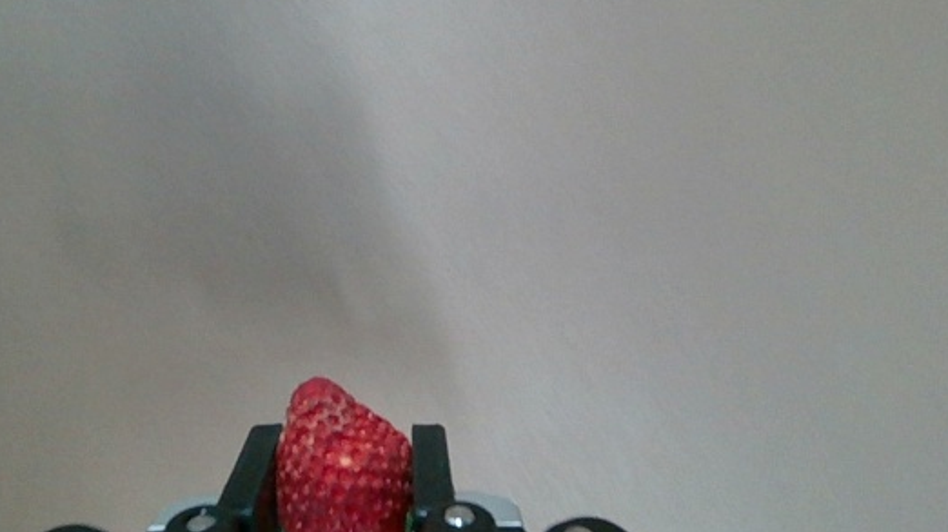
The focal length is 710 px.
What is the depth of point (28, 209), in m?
0.24
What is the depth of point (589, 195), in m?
0.24
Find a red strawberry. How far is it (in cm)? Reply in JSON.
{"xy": [344, 460], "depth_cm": 13.2}
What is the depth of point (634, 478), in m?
0.23
